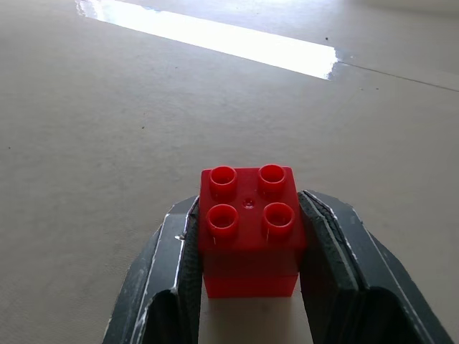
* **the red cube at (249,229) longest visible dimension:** 0.045 meters
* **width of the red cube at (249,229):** 0.029 meters
